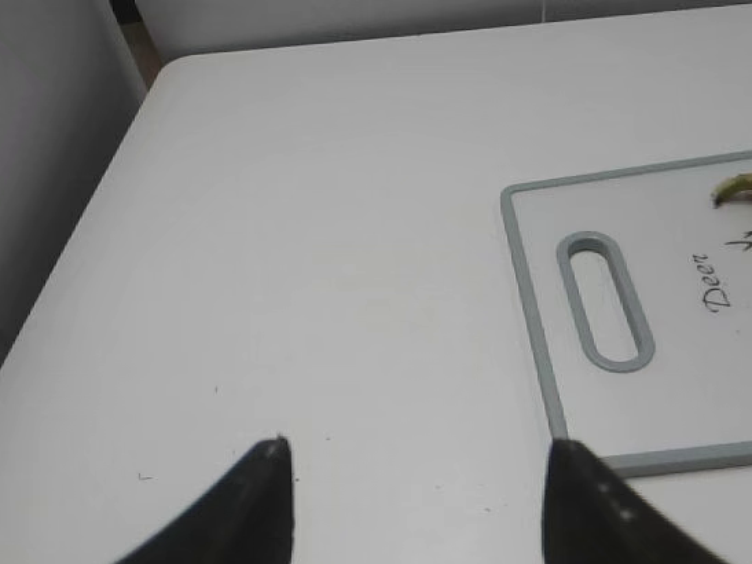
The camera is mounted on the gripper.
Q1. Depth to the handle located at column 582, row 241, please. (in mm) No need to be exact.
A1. 455 millimetres

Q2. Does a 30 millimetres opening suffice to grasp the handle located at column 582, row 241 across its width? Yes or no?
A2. no

